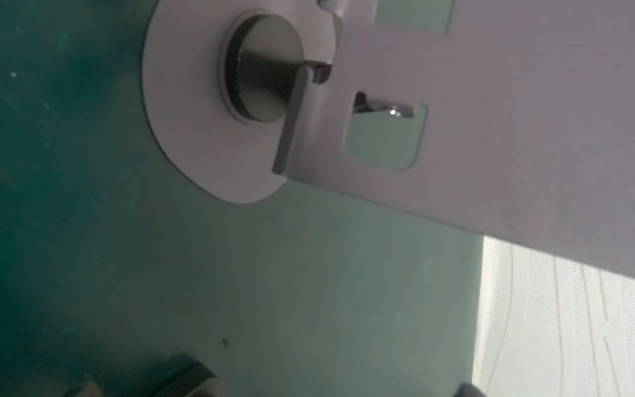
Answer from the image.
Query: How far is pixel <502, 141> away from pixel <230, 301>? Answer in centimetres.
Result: 10.9
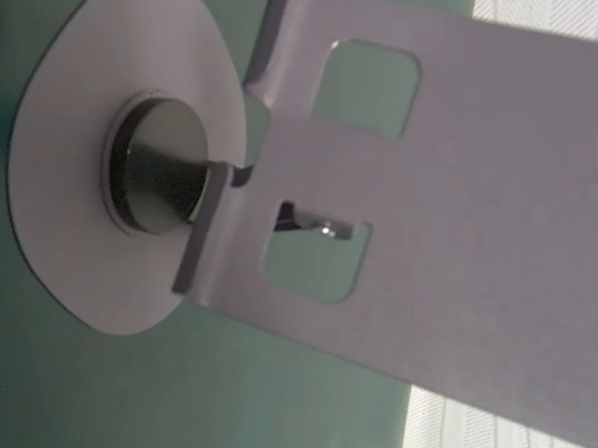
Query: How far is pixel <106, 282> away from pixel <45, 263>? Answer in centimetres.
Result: 2.1
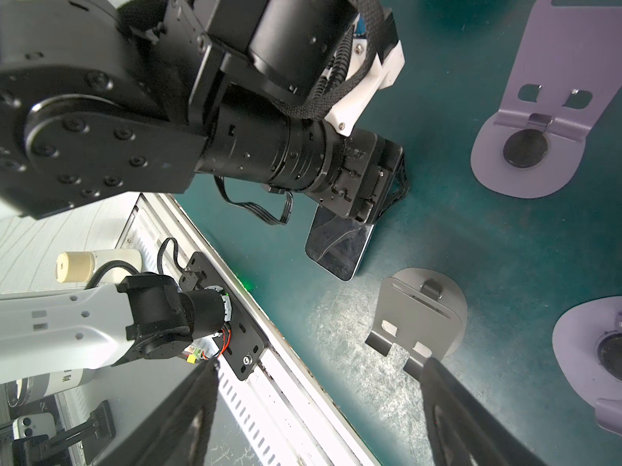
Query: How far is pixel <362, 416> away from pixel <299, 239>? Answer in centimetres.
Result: 20.5
